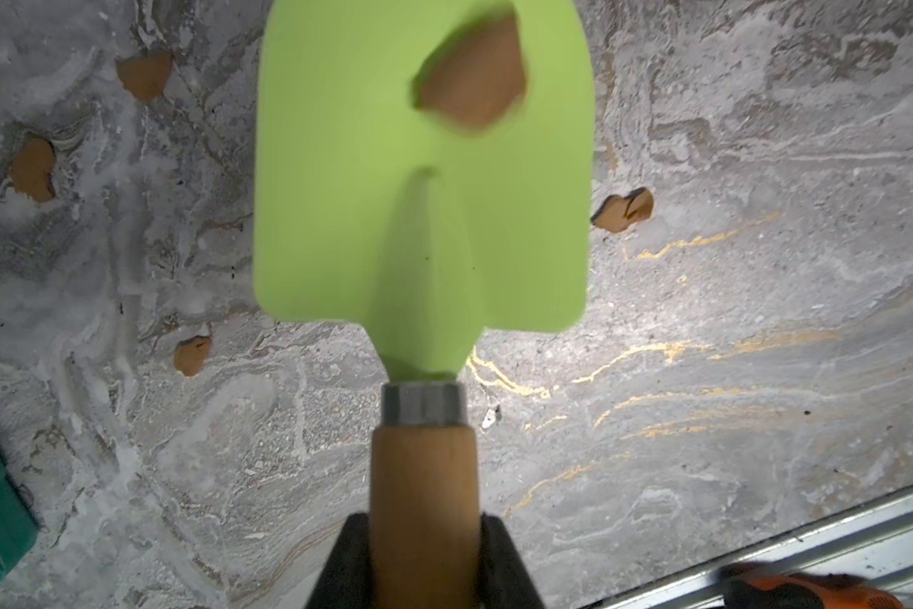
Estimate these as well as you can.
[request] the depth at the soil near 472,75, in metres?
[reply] 0.091
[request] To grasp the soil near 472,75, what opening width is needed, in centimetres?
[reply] 2.4
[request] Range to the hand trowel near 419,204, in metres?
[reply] 0.092
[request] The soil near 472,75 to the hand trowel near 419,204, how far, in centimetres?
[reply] 2.8
